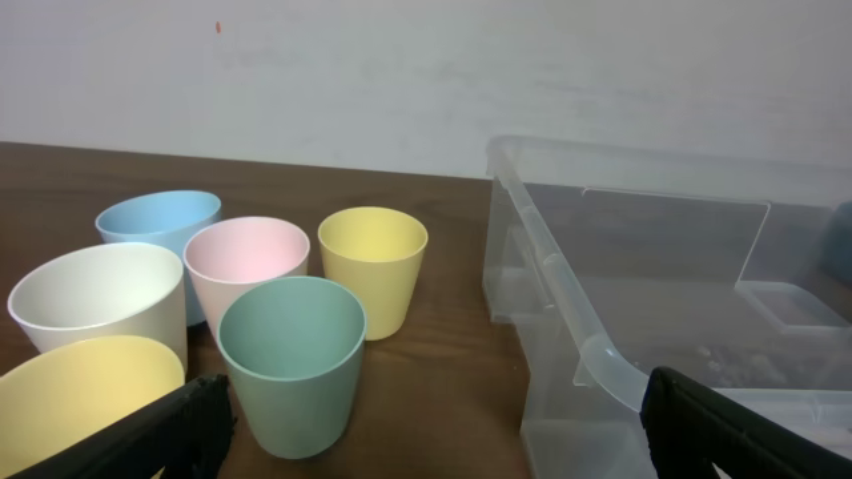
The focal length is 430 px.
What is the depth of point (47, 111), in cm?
56.8
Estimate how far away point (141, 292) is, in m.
0.276
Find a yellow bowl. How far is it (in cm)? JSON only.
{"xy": [93, 379], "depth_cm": 20.6}
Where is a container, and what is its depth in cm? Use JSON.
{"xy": [663, 253], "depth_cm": 42.7}
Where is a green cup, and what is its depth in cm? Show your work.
Location: (294, 323)
Edges: (274, 281), (332, 442)
Apparent size = sqrt((332 - 274)^2 + (442 - 281)^2) = 171 px
True size: about 9.9 cm
Depth = focal length * true size / apparent size = 430 * 9.9 / 171 = 24.9 cm
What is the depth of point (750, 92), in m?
0.567
